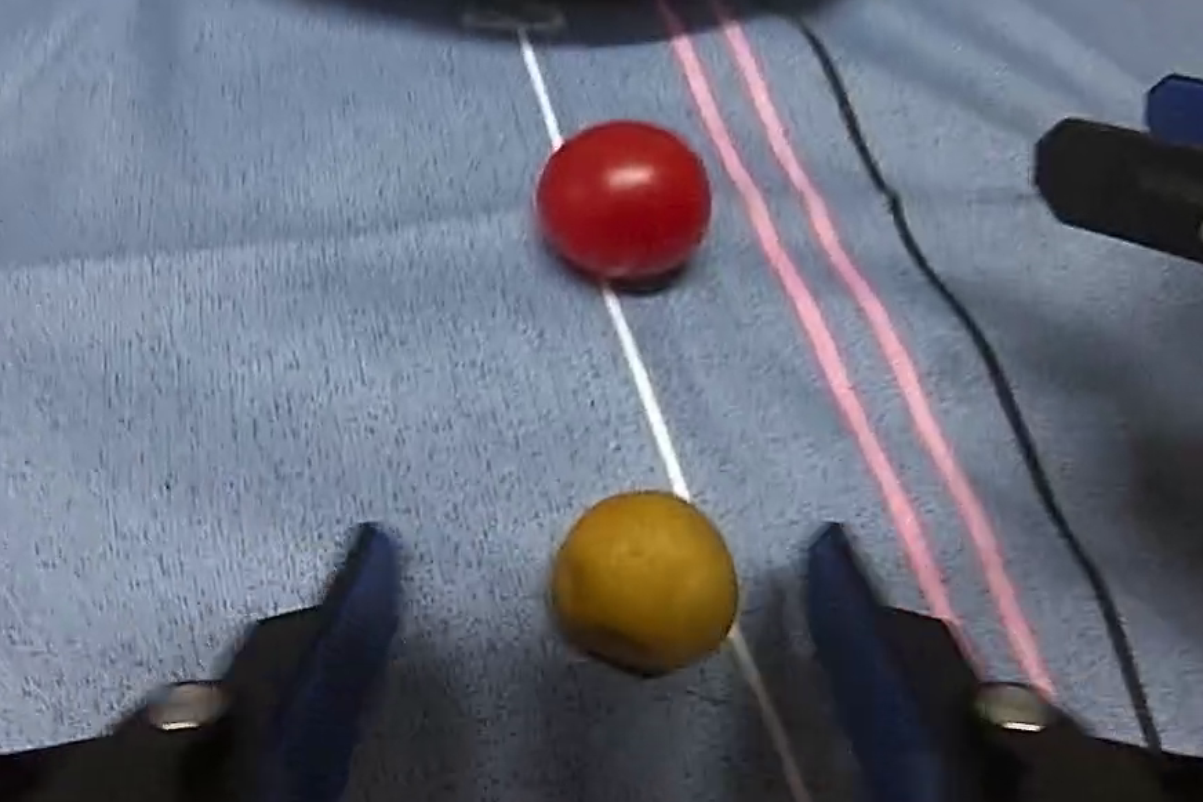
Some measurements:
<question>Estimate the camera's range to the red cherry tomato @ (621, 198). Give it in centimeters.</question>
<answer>About 14.8 centimeters.</answer>
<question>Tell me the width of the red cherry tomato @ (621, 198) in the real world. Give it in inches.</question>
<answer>About 1.2 inches.</answer>
